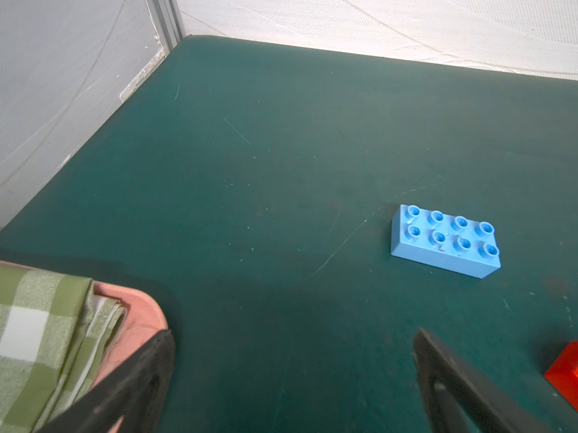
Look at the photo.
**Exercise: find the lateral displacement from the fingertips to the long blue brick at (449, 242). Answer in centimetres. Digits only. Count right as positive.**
+10.5

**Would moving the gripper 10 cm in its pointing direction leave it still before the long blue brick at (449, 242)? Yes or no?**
no

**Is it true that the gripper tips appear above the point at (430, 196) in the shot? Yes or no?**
no

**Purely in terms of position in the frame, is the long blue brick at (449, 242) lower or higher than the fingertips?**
higher

